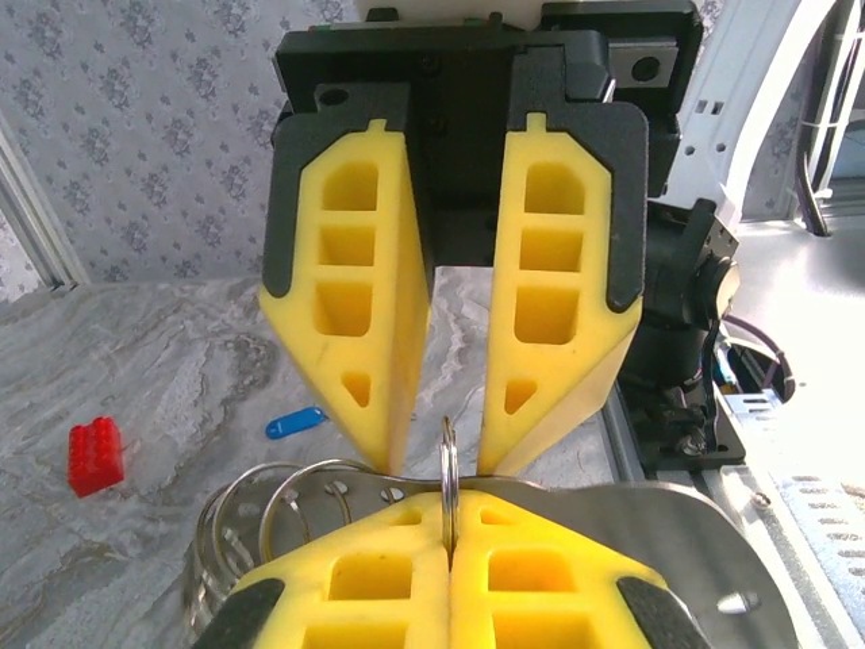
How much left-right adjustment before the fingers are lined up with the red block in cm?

left 26.7

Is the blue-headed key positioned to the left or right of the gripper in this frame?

left

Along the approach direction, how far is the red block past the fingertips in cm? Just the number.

24.7

